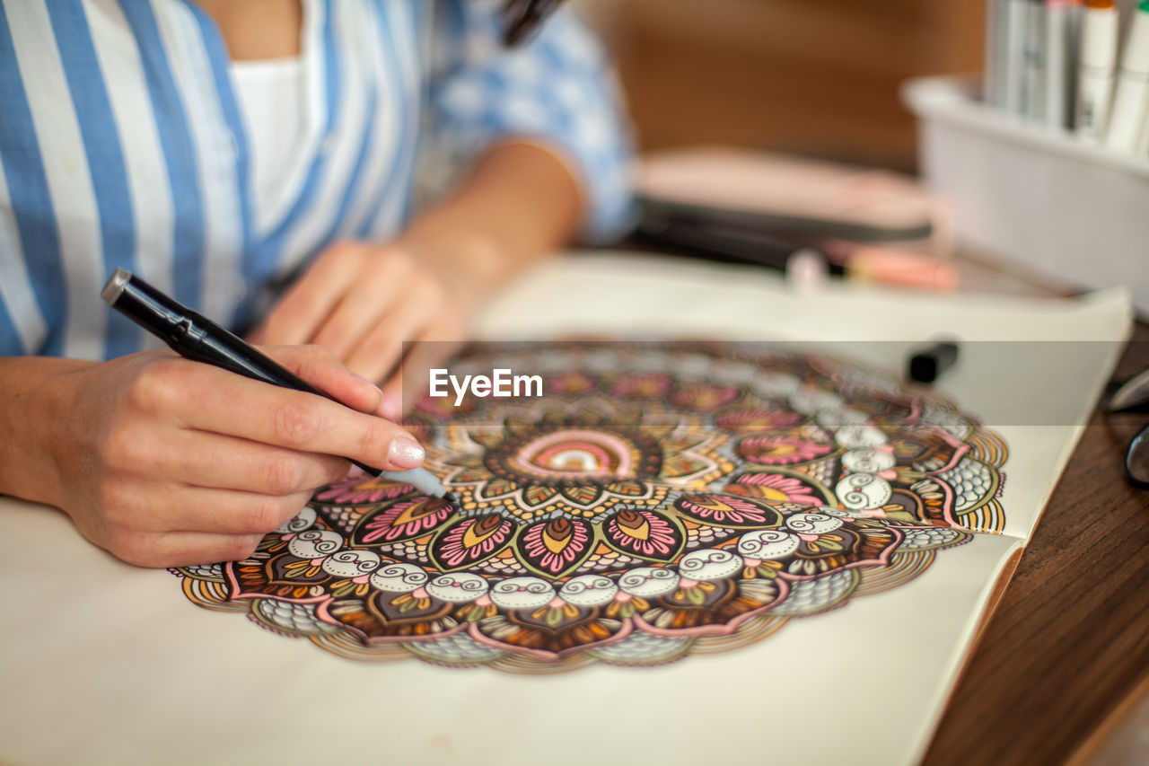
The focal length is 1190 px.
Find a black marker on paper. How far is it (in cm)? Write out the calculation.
Pixel: (228, 356)
Edge pixels: (110, 279), (455, 500)
Size in pixels = √((455 − 110)² + (500 − 279)²) = 410 px
Real size ≈ 13.5 cm
Distance from the camera = focal length × real size / size in pixels = 1190 × 13.5 / 410 = 39.2 cm
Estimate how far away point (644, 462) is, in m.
0.467
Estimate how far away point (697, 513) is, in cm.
42.4
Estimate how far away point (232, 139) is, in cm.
52.1
